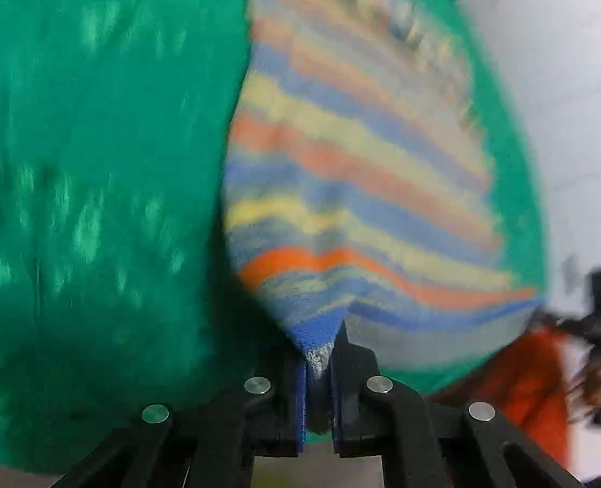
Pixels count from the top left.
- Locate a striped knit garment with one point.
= (351, 137)
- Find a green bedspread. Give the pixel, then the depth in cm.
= (51, 121), 10.1 cm
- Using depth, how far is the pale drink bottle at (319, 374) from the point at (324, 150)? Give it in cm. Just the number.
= Can't see any pale drink bottle
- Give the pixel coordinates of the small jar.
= Not visible
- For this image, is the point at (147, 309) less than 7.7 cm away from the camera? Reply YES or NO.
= NO
